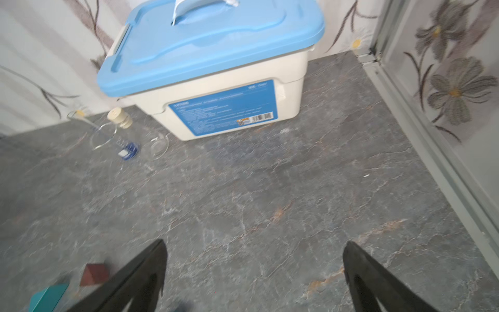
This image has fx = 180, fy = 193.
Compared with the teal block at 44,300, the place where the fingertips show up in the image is higher.
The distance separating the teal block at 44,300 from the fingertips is 44 cm.
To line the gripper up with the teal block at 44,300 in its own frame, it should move 35 cm to the left and 25 cm down.
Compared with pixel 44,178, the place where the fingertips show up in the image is lower.
